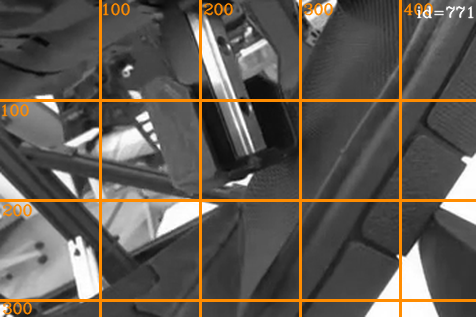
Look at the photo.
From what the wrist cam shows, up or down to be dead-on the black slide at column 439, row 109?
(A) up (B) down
A
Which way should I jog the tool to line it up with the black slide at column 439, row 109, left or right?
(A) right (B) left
A
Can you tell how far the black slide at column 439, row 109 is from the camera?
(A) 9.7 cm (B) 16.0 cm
A
